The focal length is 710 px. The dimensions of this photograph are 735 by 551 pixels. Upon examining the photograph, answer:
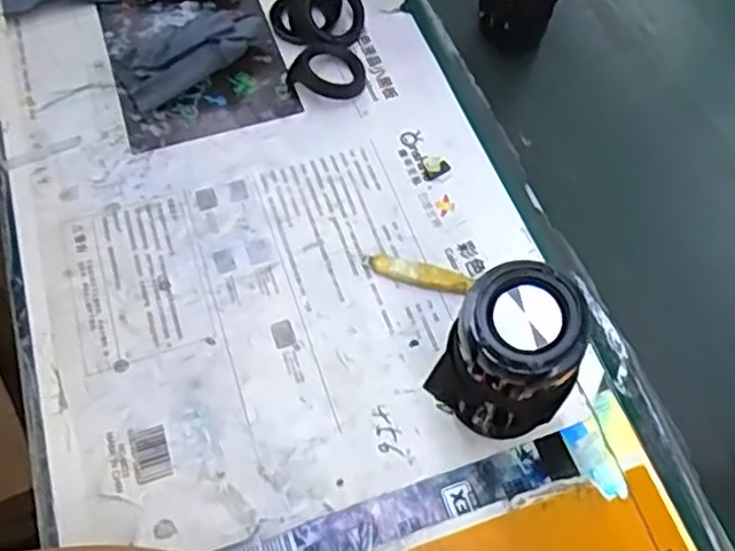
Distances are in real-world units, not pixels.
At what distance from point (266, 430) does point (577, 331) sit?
0.224 meters

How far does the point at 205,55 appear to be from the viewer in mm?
600

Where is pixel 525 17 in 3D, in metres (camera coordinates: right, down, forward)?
(0.140, -0.227, 0.622)

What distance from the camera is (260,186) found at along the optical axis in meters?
0.564

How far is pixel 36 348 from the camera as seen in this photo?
50.1 centimetres

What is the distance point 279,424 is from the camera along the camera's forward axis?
47.1 cm

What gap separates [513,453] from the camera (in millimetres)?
464

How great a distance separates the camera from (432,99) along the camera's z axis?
60.3 cm

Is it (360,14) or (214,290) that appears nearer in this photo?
(214,290)

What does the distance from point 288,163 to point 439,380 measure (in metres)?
0.246

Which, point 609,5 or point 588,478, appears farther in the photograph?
point 609,5

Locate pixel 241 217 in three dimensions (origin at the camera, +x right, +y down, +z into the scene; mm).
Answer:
(-97, -45, 553)

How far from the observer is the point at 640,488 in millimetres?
451

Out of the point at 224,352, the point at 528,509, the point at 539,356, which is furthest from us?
the point at 224,352

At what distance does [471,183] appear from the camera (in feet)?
1.842

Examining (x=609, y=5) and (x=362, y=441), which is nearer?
(x=362, y=441)

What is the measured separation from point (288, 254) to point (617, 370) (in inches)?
9.87

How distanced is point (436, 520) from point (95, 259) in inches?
12.18

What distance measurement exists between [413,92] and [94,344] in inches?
12.98

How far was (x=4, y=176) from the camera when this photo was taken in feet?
1.879

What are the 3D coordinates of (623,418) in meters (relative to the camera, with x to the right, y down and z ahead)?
(0.172, 0.096, 0.474)

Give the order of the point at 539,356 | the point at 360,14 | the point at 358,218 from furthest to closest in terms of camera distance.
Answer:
1. the point at 360,14
2. the point at 358,218
3. the point at 539,356

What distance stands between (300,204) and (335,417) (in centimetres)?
17.5
